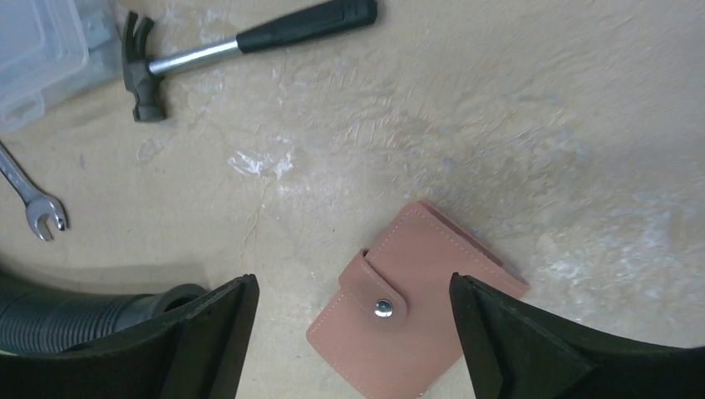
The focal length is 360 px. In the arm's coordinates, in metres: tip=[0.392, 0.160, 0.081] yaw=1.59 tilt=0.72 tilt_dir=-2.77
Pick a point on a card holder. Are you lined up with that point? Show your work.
Card holder: at (382, 332)
Where the gripper would land, going straight down: (379, 243)
Offset right in the picture ≈ 0.003 m
Offset up in the picture ≈ -0.050 m
Picture right, in the arm's axes = (cos(yaw), sin(yaw)) = (cos(1.59), sin(1.59)) = (-0.019, 1.000)
Picture up, in the arm's axes = (-sin(yaw), cos(yaw)) = (-1.000, -0.019)
Move = offset right × picture right + offset up × picture up = 0.003 × (-0.019, 1.000) + (-0.050) × (-1.000, -0.019) = (0.050, 0.004) m
New position = tip + move = (0.392, 0.160) + (0.050, 0.004) = (0.442, 0.164) m
Length of the move = √(0.050² + 0.004²) = 0.050 m
Lined up (within 0.02 m)? 0.050 ≥ 0.02, so no
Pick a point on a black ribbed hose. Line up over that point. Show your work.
Black ribbed hose: at (52, 319)
Where the gripper would land, going straight down: (379, 243)
Offset right in the picture ≈ -0.218 m
Offset up in the picture ≈ -0.064 m
Picture right, in the arm's axes = (cos(yaw), sin(yaw)) = (cos(1.59), sin(1.59)) = (-0.019, 1.000)
Picture up, in the arm's axes = (-sin(yaw), cos(yaw)) = (-1.000, -0.019)
Move = offset right × picture right + offset up × picture up = -0.218 × (-0.019, 1.000) + (-0.064) × (-1.000, -0.019) = (0.068, -0.217) m
New position = tip + move = (0.392, 0.160) + (0.068, -0.217) = (0.460, -0.057) m
Length of the move = √(0.068² + (-0.217)²) = 0.227 m
Lined up to begin with (within 0.02 m)? 0.227 ≥ 0.02, so no
